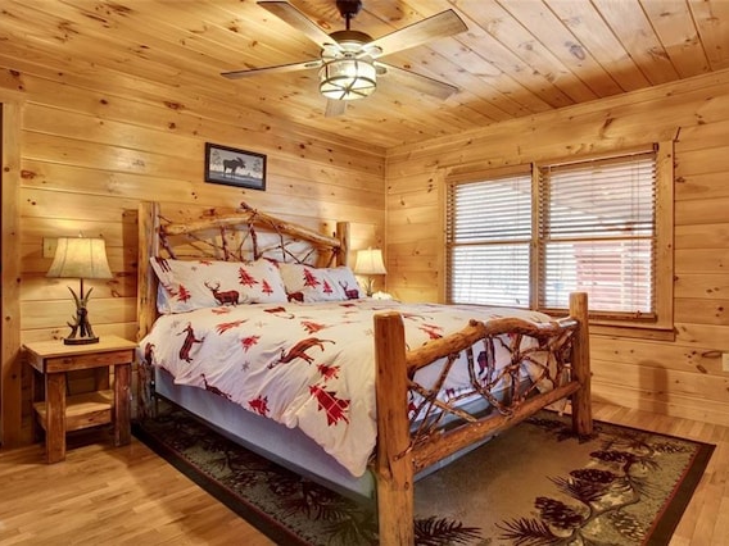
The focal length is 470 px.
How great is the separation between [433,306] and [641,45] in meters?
2.00

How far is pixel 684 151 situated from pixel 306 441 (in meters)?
3.22

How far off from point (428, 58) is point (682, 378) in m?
2.81

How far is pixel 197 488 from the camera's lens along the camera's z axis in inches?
88.4

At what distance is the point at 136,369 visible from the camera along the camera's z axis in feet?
10.5

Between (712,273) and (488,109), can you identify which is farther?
(488,109)

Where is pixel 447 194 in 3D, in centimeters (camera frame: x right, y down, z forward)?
(82, -78, 465)

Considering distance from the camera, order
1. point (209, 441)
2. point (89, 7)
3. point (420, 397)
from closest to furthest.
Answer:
1. point (420, 397)
2. point (89, 7)
3. point (209, 441)

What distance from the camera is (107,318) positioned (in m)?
3.15

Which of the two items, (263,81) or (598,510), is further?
(263,81)

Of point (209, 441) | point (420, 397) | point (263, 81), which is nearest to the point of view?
point (420, 397)

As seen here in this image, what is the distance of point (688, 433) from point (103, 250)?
12.6ft

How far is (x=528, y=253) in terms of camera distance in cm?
410

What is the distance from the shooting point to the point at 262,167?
405cm

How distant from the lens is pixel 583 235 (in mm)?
3764

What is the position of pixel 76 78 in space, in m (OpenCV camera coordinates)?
(-1.85, -1.25, 3.02)

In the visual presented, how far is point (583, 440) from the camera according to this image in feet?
9.36

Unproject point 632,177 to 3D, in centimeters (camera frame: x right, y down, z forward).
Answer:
(202, -72, 352)

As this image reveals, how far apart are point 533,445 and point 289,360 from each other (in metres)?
1.68

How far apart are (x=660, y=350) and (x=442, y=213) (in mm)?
2208

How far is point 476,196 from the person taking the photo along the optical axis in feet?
14.7

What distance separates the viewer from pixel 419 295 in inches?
193
